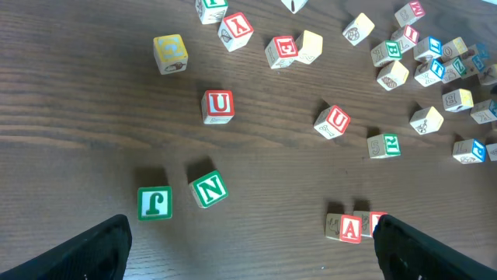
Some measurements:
If you're looking at the green block at (210, 190) in the image and want to look at the cube at (358, 30) next, which way do you shift your gaze, left or right?
=> right
Sorting the green block at (210, 190) and the cube at (358, 30) by pixel x in descending order, which comes first, the cube at (358, 30) or the green block at (210, 190)?
=> the cube
If detections are sorted by top-left-origin y in ascending order, which comes first, the cube at (358, 30) or the green block at (210, 190)?
=> the cube
Suppose both were swapped for identical balls at the same spots. Which ball would appear larger, the cube at (358, 30) or the green block at (210, 190)?
=> the green block
